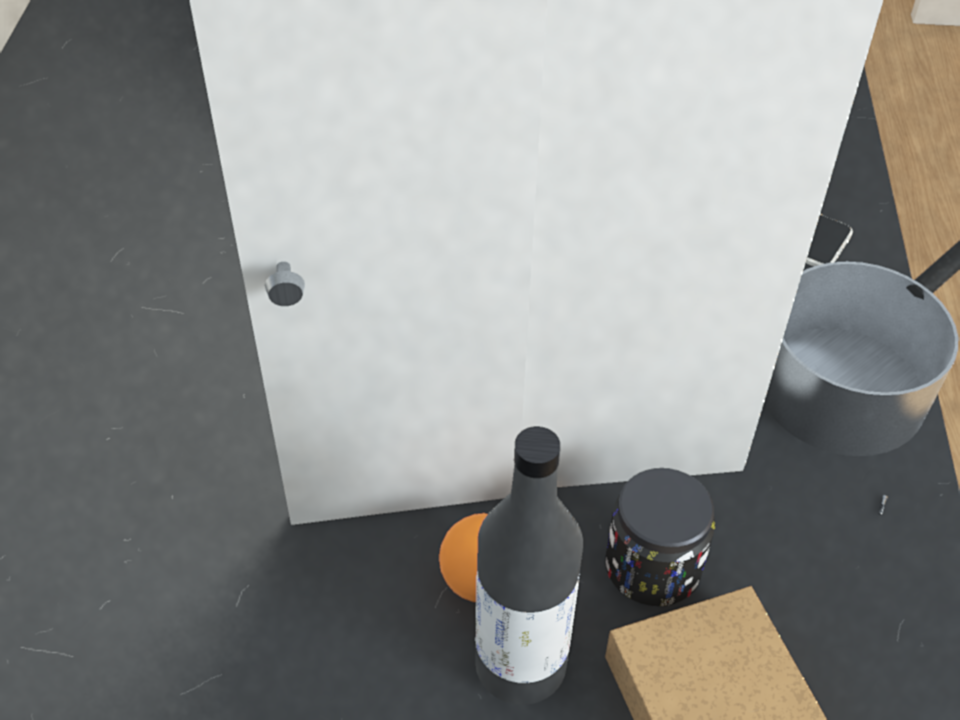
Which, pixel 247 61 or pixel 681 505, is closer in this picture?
pixel 247 61

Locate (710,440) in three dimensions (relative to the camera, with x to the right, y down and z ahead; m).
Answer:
(0.209, 0.073, 1.100)

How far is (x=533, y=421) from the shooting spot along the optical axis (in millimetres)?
1049

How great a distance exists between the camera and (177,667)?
1005 millimetres

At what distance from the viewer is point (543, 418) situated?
104.7 centimetres

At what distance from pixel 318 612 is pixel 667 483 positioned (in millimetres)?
318

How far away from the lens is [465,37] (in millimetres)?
736

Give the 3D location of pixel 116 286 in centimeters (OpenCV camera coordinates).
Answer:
(-38.8, -7.8, 129.3)

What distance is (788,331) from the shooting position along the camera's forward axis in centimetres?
124.2

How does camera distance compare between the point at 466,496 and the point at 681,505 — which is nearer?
the point at 681,505

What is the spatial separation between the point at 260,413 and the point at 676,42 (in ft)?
1.940

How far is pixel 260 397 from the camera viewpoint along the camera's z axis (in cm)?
119.5

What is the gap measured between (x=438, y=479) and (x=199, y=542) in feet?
0.728

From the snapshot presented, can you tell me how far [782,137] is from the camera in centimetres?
83.9

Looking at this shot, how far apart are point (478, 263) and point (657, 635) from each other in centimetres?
34.0

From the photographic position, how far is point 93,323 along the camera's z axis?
125.8 cm

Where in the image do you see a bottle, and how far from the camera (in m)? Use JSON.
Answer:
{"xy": [527, 578], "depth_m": 0.843}

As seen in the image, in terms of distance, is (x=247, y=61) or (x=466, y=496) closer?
(x=247, y=61)
